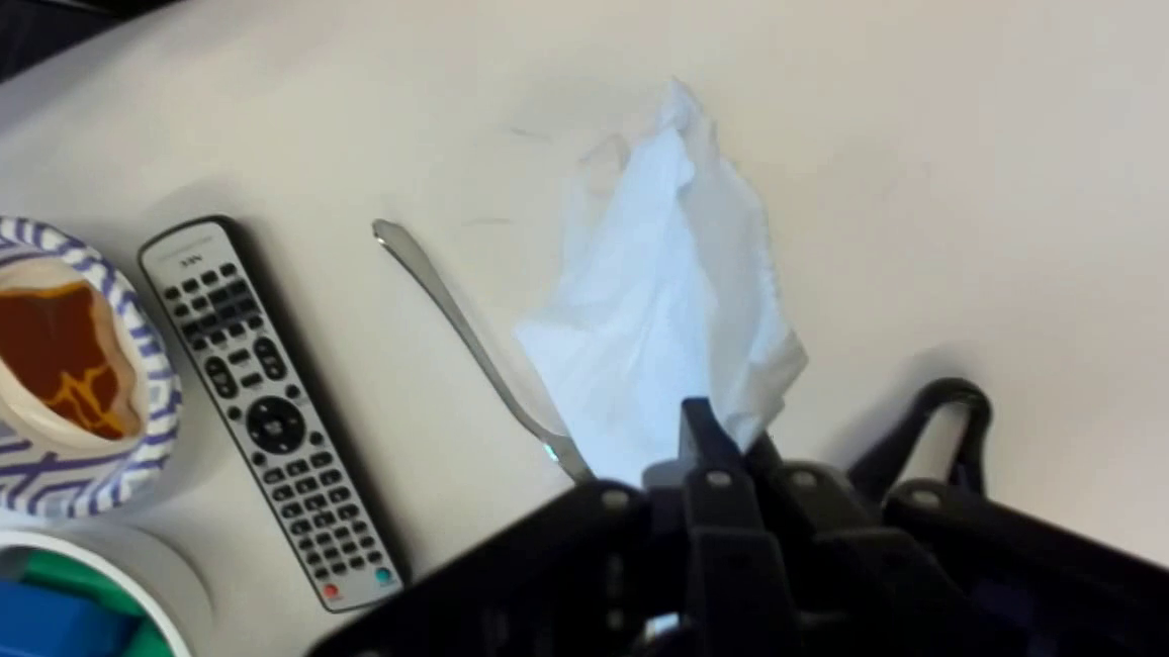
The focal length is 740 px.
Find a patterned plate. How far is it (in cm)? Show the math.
Position in the image: (46, 478)
Edges: (54, 228), (54, 517)
Span in the image = 517 - 228 = 289 px
True span: about 13.8 cm
Depth = focal length * true span / span in the image = 740 * 13.8 / 289 = 35.3 cm
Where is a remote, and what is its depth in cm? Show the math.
Position in the image: (198, 261)
Edges: (233, 437), (320, 391)
Span in the image = sqrt((320 - 233)^2 + (437 - 391)^2) = 98 px
True span: about 4.8 cm
Depth = focal length * true span / span in the image = 740 * 4.8 / 98 = 36.2 cm
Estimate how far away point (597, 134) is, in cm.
31.8
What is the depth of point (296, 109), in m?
0.329
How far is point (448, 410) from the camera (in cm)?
36.6
